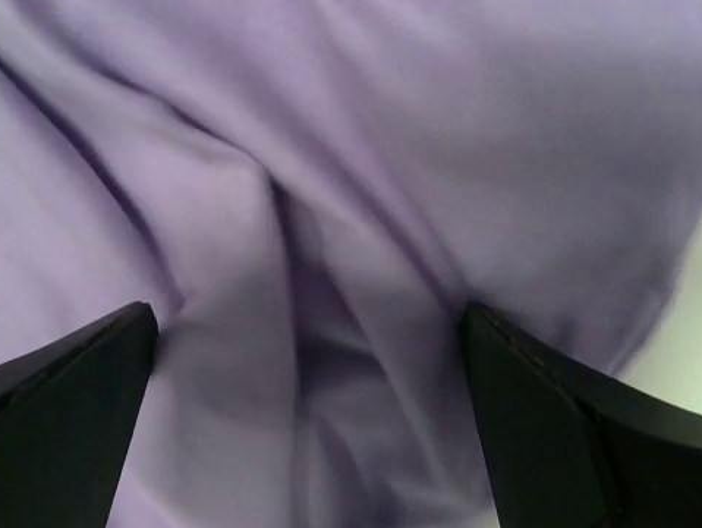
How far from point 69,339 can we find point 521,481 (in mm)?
92

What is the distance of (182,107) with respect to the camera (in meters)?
0.14

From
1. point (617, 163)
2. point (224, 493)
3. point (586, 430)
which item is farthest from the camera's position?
point (224, 493)

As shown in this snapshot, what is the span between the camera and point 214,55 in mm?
137

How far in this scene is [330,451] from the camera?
0.496 ft

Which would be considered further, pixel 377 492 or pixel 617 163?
pixel 377 492

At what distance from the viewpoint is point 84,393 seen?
0.11 metres

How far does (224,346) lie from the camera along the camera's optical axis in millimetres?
146

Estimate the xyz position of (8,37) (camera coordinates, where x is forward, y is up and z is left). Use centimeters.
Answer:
(14.4, 5.9, 8.9)

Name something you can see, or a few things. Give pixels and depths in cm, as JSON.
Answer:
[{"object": "shirt", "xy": [377, 71], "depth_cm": 13.1}]

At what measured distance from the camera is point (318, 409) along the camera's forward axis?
151 millimetres

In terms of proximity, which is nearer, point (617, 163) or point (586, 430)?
point (586, 430)

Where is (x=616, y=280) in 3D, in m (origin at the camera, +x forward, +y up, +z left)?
(0.135, -0.004, -0.062)

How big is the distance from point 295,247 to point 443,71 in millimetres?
54

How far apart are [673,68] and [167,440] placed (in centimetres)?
14.7

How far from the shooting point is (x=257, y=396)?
0.487 ft

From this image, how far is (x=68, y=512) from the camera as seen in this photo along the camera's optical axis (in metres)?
0.10

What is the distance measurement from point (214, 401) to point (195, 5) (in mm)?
100
